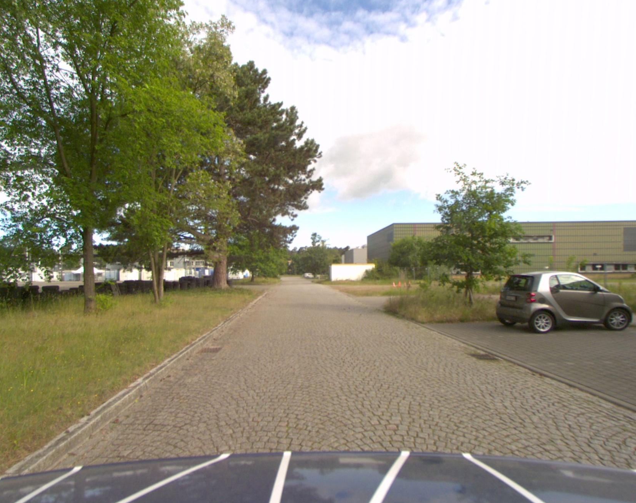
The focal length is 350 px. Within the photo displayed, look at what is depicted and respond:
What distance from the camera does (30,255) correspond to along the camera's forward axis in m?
11.4

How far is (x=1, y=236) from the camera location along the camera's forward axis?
10.8 metres

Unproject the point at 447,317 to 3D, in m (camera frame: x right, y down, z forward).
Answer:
(4.10, 2.17, 11.54)

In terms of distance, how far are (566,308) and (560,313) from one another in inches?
8.2

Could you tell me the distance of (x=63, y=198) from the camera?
8826mm

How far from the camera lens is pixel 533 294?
30.3 feet

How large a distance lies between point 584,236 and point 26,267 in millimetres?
81082

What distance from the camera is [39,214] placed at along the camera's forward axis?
34.1ft

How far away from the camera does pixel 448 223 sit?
1346 cm

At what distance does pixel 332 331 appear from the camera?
1005 cm

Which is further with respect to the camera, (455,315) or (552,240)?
(552,240)

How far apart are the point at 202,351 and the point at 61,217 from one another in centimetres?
540

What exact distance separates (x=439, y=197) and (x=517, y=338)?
5.91 metres

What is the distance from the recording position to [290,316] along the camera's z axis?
13.2 metres

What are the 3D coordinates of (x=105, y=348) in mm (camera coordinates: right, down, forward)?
(-4123, 1867, 6294)

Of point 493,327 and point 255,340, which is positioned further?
point 493,327

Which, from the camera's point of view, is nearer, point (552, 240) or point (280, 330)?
point (280, 330)

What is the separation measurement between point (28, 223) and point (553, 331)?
1562 centimetres

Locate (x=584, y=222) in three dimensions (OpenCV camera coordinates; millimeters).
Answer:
(47531, -4848, 68194)

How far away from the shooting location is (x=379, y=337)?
925 cm

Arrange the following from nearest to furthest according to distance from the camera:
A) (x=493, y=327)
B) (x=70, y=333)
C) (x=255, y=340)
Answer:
(x=70, y=333) → (x=255, y=340) → (x=493, y=327)

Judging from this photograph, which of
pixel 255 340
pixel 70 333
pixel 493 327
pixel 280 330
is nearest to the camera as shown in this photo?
pixel 70 333

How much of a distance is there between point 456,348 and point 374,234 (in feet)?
242
